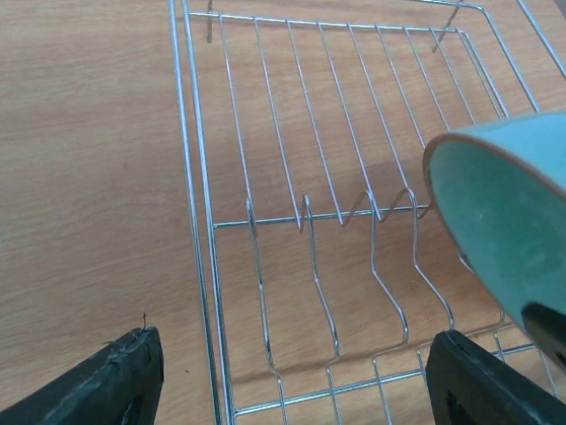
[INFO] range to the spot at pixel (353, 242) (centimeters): 29.8
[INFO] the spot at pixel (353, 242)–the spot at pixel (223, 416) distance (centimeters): 14.6
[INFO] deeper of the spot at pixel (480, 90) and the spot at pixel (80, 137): spot at pixel (480, 90)
